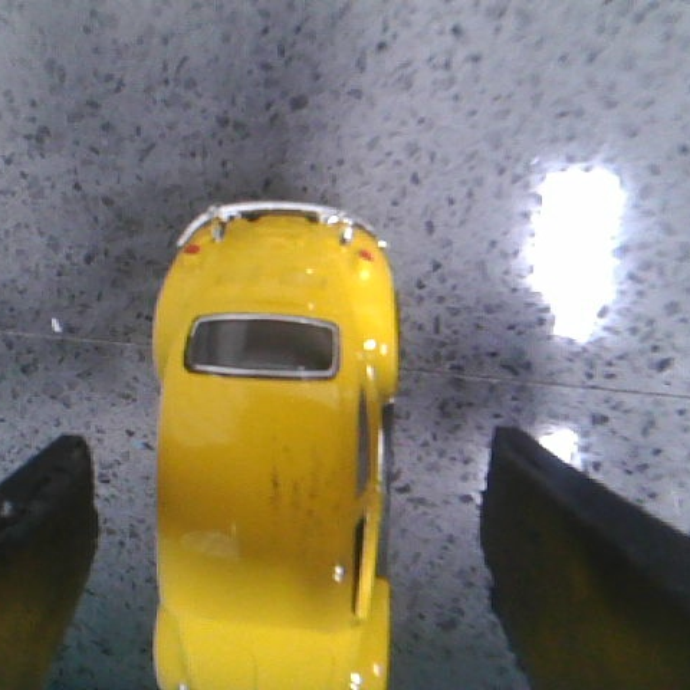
**Question:** From the tips of the fingers, how far is it to the bright glare strip @ (577, 222)?
**Answer:** ~3.1 inches

**Question:** Report the distance the yellow beetle @ (276, 344) lies ahead of the fingertips along the gripper's heading.
**Answer:** ~0.4 inches

**Question:** what's the in-plane offset to the yellow beetle @ (276, 344) from the tool tip's line
**Answer:** Left: 0.0 inches, up: 1.1 inches

